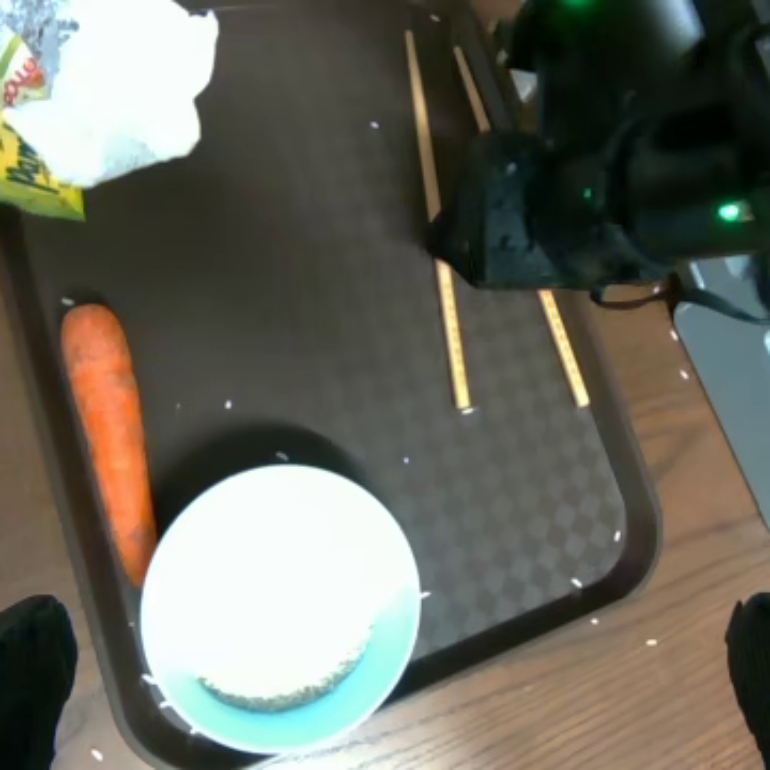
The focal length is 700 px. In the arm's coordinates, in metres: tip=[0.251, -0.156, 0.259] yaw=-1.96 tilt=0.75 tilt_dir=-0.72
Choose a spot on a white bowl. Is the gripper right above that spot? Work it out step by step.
White bowl: pixel (287, 535)
Going straight down, the gripper lands at: (245, 580)
Error right in the picture ~ 0.017 m
Error up in the picture ~ 0.021 m
Picture right, in the arm's axes = (cos(yaw), sin(yaw)) = (cos(-1.96), sin(-1.96)) = (-0.379, -0.925)
Picture up, in the arm's axes = (-sin(yaw), cos(yaw)) = (0.925, -0.379)
Move = error right * picture right + error up * picture up = 0.017 * (-0.379, -0.925) + 0.021 * (0.925, -0.379) = (0.013, -0.024) m
Target = tip + move = (0.251, -0.156) + (0.013, -0.024) = (0.264, -0.180) m
Distance to move = sqrt(0.013**2 + (-0.024)**2) = 0.027 m
Lined up (within 0.02 m)? 0.027 >= 0.02, so no
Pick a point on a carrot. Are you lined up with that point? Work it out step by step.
Carrot: pixel (97, 360)
Going straight down, the gripper lands at: (245, 580)
Error right in the picture ~ -0.074 m
Error up in the picture ~ 0.097 m
Picture right, in the arm's axes = (cos(yaw), sin(yaw)) = (cos(-1.96), sin(-1.96)) = (-0.379, -0.925)
Picture up, in the arm's axes = (-sin(yaw), cos(yaw)) = (0.925, -0.379)
Move = error right * picture right + error up * picture up = -0.074 * (-0.379, -0.925) + 0.097 * (0.925, -0.379) = (0.118, 0.032) m
Target = tip + move = (0.251, -0.156) + (0.118, 0.032) = (0.369, -0.124) m
Distance to move = sqrt(0.118**2 + 0.032**2) = 0.122 m
Lined up (within 0.02 m)? 0.122 >= 0.02, so no
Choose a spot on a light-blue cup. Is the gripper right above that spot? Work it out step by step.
Light-blue cup: pixel (287, 730)
Going straight down, the gripper lands at: (245, 580)
Error right in the picture ~ 0.020 m
Error up in the picture ~ -0.062 m
Picture right, in the arm's axes = (cos(yaw), sin(yaw)) = (cos(-1.96), sin(-1.96)) = (-0.379, -0.925)
Picture up, in the arm's axes = (-sin(yaw), cos(yaw)) = (0.925, -0.379)
Move = error right * picture right + error up * picture up = 0.020 * (-0.379, -0.925) + (-0.062) * (0.925, -0.379) = (-0.065, 0.005) m
Target = tip + move = (0.251, -0.156) + (-0.065, 0.005) = (0.186, -0.151) m
Distance to move = sqrt((-0.065)**2 + 0.005**2) = 0.065 m
Lined up (within 0.02 m)? 0.065 >= 0.02, so no
